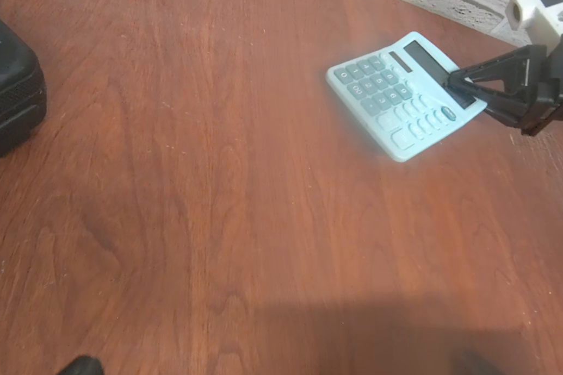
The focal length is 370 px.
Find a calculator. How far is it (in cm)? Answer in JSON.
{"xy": [391, 85], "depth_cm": 40.2}
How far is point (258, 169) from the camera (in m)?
0.308
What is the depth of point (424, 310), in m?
0.314
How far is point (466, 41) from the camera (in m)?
0.559
